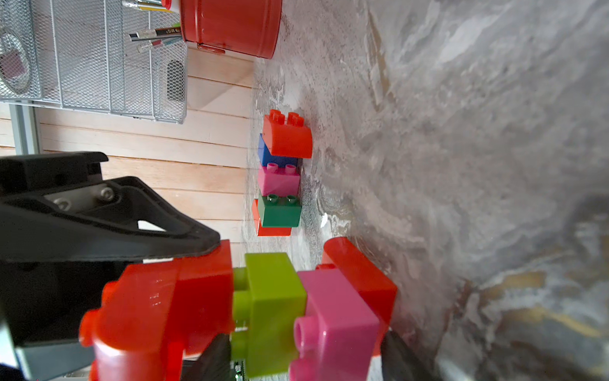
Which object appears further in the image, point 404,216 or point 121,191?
point 121,191

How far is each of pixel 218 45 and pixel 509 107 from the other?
14.45 inches

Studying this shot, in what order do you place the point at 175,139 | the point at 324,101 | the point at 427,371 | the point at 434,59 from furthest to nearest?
the point at 175,139, the point at 324,101, the point at 434,59, the point at 427,371

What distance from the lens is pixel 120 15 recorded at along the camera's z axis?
45.6 cm

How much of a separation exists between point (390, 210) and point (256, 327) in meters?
0.067

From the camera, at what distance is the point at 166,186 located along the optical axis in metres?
0.636

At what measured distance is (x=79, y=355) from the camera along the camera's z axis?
0.342ft

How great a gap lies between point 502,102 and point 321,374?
0.291 ft

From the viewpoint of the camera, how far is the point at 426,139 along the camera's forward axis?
3.67 inches

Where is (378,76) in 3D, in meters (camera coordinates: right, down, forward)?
(0.035, -0.050, 0.123)

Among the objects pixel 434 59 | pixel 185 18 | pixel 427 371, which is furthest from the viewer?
pixel 185 18

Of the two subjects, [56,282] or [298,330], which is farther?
[56,282]

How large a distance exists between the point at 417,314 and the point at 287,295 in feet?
0.157

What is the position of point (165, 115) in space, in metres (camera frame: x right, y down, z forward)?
(-0.256, -0.128, 0.490)

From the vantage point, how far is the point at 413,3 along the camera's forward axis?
0.103m

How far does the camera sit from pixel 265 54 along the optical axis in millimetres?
367

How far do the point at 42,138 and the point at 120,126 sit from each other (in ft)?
0.484

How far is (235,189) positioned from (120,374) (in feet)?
2.049

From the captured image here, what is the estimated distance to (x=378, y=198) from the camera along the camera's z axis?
0.389ft

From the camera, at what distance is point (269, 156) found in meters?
0.224

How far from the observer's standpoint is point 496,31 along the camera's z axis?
0.071 meters

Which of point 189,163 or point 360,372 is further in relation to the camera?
point 189,163

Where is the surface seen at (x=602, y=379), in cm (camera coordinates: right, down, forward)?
(5.7, 3.4, 4.8)
